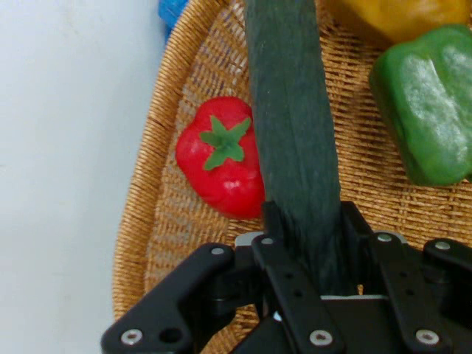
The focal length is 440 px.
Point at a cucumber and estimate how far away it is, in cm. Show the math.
Location: (293, 127)
Opposite edges: (259, 152), (334, 142)
Span in pixels = √((334 − 259)² + (152 − 142)²) = 76 px
Actual span ≈ 3.2 cm
Depth = focal length × actual span / span in pixels = 440 × 3.2 / 76 = 18.5 cm
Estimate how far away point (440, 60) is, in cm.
21.8
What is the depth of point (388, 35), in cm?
25.2
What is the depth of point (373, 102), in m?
0.301
